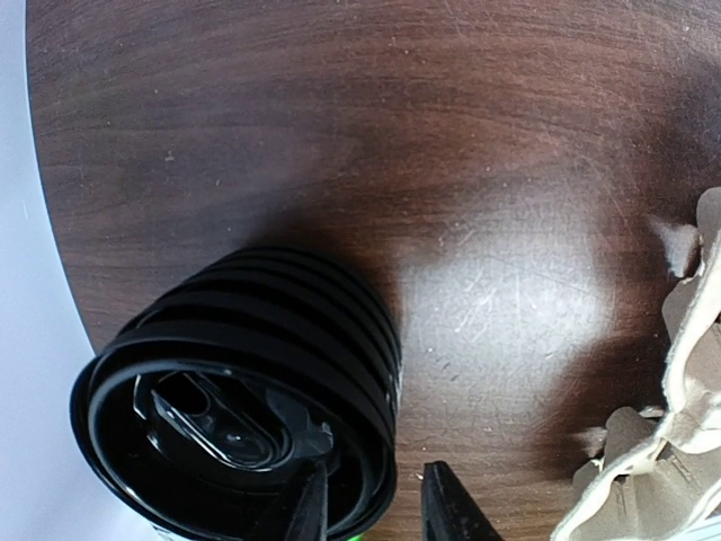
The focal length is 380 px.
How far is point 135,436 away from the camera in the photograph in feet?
0.305

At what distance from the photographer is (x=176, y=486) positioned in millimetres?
98

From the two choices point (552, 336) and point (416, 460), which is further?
point (416, 460)

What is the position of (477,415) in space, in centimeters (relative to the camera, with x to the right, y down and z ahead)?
(5.0, 6.3, 16.7)

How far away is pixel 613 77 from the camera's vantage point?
100 mm

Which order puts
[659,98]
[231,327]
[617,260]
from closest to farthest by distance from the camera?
[231,327]
[659,98]
[617,260]

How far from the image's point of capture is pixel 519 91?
0.109 m

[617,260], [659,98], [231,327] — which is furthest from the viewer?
[617,260]

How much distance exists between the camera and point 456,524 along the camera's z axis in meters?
0.062

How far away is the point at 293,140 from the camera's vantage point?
12.7 cm

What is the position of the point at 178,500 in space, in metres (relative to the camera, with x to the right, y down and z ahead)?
(-0.061, 0.069, 0.095)

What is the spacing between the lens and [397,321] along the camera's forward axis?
15.1cm

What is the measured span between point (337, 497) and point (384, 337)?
5.4cm

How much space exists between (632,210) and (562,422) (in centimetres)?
10.6

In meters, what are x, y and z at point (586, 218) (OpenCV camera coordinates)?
(0.079, -0.023, 0.122)

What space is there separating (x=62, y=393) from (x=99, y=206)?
16.6 cm

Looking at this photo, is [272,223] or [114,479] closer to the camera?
[114,479]

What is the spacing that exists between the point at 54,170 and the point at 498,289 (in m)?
0.224

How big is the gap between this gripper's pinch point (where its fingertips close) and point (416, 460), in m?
0.104

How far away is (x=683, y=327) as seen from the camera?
89 mm

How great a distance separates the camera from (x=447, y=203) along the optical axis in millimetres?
129

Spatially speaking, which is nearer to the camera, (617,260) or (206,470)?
(206,470)

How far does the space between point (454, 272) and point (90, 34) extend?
19.5 centimetres

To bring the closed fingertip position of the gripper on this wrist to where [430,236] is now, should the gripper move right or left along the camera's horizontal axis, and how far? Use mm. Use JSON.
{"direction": "right", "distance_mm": 21}

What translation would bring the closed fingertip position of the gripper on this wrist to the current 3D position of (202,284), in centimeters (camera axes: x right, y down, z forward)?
(-4.8, -5.2, 0.5)

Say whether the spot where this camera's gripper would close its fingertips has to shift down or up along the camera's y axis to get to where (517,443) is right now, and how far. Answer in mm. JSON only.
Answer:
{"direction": "down", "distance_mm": 30}

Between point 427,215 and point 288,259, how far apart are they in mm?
51
